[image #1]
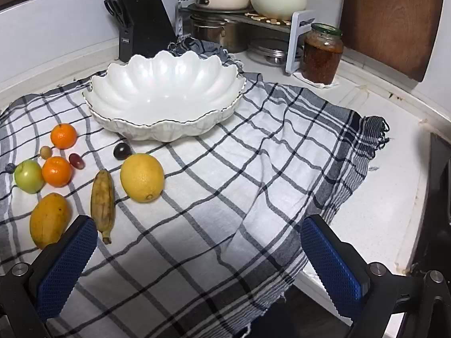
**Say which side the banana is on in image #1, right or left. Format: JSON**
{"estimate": "left"}

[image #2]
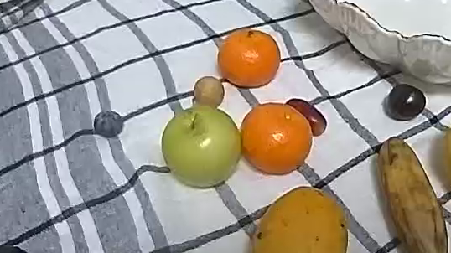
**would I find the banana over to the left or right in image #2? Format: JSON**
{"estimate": "right"}

